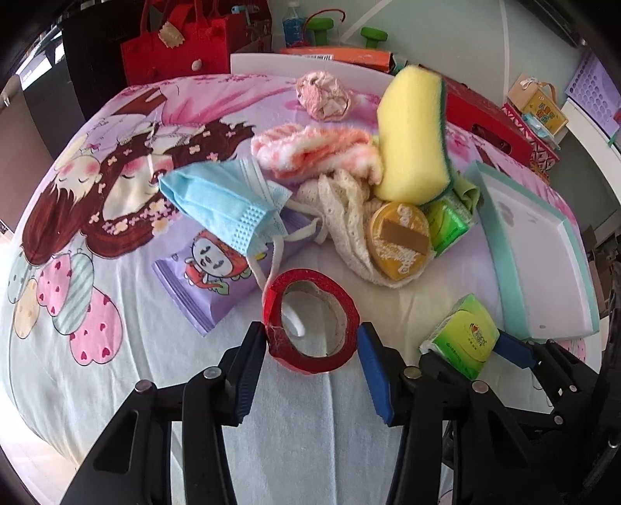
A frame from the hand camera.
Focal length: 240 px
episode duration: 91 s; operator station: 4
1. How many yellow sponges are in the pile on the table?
There is one yellow sponge.
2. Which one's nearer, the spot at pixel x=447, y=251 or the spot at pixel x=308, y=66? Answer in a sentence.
When the spot at pixel x=447, y=251 and the spot at pixel x=308, y=66 are compared by distance to the camera, the closer is the spot at pixel x=447, y=251.
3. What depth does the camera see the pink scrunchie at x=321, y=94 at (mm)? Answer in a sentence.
In this image, the depth of the pink scrunchie at x=321, y=94 is roughly 228 millimeters.
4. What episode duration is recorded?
91 s
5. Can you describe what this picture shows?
Black robot grippers reach over a table with a cartoon-print cover, where a mixed pile of small household items sits beside a white tray with a teal rim.
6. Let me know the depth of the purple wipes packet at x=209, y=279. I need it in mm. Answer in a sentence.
The z-distance from the camera to the purple wipes packet at x=209, y=279 is 128 millimeters.
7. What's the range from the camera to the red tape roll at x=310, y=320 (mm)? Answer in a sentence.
Measured from the camera, the red tape roll at x=310, y=320 is 150 millimeters away.
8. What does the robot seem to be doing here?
Picking up or sorting small household items
